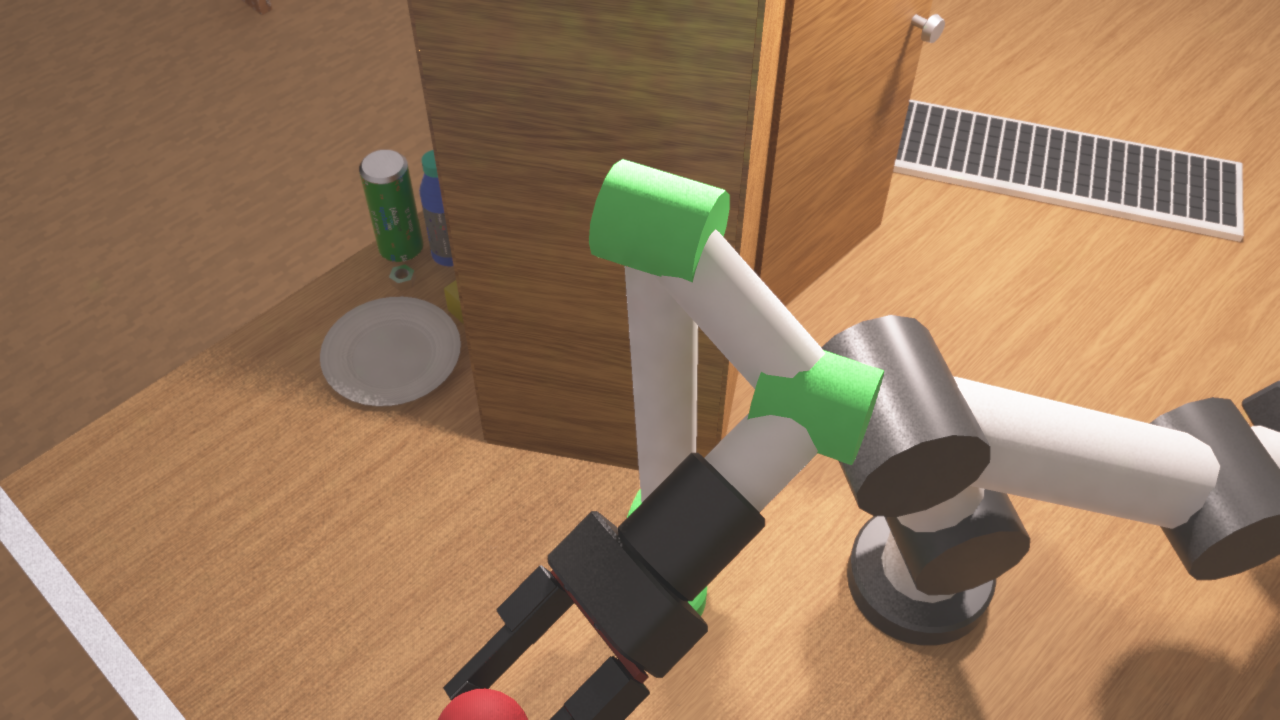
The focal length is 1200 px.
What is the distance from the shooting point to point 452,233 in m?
0.998

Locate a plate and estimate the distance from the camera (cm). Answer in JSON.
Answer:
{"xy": [390, 351], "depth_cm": 131.4}

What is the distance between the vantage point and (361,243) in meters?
2.706

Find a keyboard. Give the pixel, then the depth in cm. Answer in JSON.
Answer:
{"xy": [1073, 169], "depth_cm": 147.8}

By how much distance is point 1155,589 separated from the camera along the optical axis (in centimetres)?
114.5

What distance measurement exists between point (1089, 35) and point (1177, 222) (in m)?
0.375

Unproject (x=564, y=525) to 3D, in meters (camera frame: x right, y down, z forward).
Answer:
(-0.075, 0.164, 1.186)

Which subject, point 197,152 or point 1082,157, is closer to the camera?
point 1082,157

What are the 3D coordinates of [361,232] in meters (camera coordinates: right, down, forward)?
(-0.634, -0.290, 2.727)

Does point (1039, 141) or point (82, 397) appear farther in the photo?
point (82, 397)

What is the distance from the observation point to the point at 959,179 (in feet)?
4.839

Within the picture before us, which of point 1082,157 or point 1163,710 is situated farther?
point 1082,157

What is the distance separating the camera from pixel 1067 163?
1484 millimetres

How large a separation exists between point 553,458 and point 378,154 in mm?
392

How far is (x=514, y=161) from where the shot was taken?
3.012ft

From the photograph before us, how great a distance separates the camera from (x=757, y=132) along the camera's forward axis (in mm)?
912

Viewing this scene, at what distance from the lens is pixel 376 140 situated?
2.917 metres

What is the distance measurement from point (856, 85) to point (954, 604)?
50.3cm

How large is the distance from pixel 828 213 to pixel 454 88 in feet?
1.792
